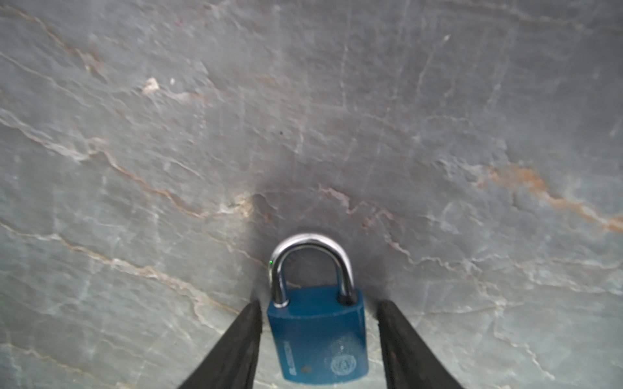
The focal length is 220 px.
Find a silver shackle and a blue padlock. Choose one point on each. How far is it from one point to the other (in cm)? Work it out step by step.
Silver shackle: at (303, 241), depth ~ 8.6 cm
Blue padlock: at (316, 320), depth ~ 8.5 cm
Offset across the image ~ 2.9 cm
Depth offset = 8.6 - 8.5 = 0.1 cm
Total distance = sqrt(offset across the image**2 + depth offset**2) = sqrt(2.9**2 + 0.1**2) = 2.9 cm
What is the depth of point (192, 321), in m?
0.099
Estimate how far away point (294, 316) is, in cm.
8.5
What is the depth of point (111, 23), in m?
0.065
